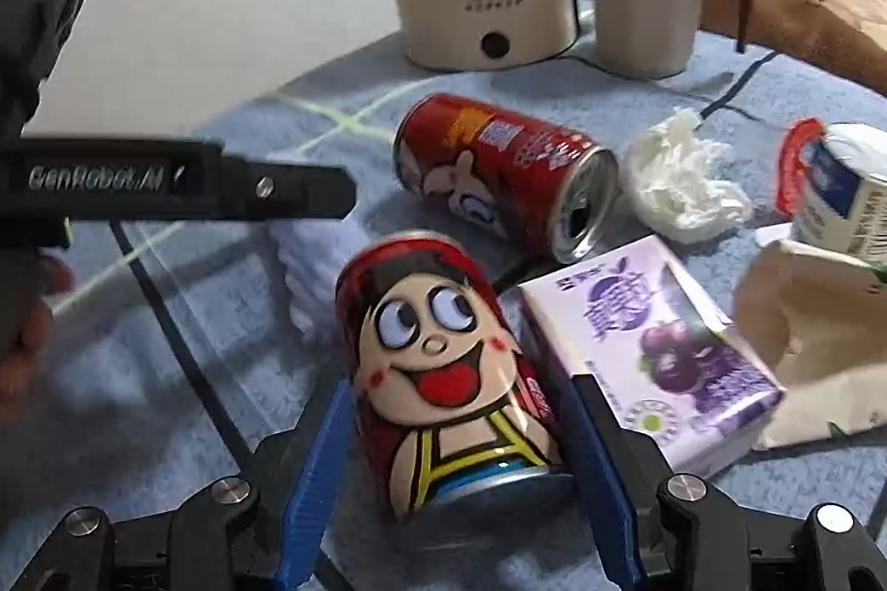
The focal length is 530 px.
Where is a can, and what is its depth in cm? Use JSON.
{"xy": [520, 177], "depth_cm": 18.5}
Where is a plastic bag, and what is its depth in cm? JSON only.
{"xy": [670, 188], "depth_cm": 19.2}
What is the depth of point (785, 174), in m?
0.197
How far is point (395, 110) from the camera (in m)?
0.320
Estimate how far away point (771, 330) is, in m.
0.145
